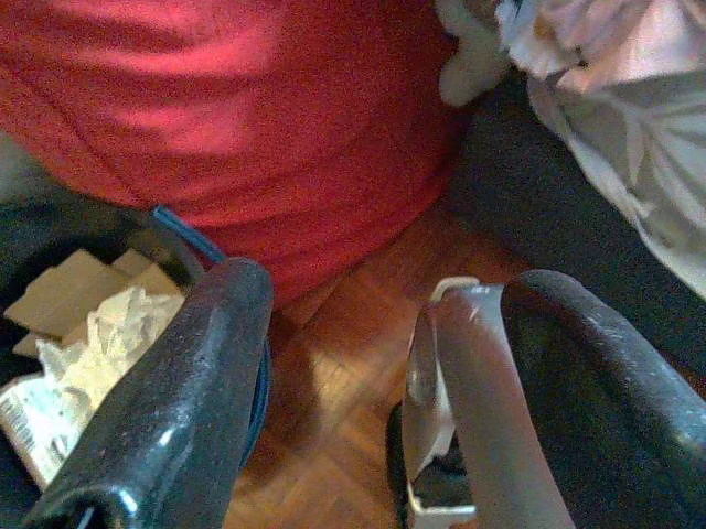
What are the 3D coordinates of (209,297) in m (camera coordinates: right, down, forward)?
(-0.025, 0.006, 0.076)

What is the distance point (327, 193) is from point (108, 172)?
210mm

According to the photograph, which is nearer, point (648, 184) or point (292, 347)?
point (648, 184)

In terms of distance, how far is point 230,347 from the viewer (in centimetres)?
6.9

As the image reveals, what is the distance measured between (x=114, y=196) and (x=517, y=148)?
1.174 ft

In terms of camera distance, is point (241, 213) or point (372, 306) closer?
point (241, 213)

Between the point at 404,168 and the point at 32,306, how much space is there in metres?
0.416

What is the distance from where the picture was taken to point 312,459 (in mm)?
545

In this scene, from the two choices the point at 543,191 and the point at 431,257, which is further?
the point at 431,257

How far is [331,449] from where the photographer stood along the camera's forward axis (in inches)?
21.54

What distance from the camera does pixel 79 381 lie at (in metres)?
0.462

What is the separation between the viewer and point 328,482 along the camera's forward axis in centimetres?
53.6

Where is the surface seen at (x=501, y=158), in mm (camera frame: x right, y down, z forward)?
(153, -108, 455)

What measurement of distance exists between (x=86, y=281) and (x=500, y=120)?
0.432 metres

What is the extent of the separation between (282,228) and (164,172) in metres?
0.148

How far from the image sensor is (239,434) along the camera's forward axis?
7.2 centimetres

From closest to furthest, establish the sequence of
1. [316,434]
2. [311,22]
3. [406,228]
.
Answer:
1. [311,22]
2. [316,434]
3. [406,228]

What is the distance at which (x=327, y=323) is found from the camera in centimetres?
59.4

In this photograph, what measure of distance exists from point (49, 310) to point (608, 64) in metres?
0.511

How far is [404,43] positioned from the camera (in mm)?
441

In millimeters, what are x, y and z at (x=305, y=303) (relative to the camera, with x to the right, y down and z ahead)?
(-64, 55, 603)

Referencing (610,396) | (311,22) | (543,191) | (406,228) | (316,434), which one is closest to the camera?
(610,396)

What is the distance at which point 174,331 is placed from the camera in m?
0.067
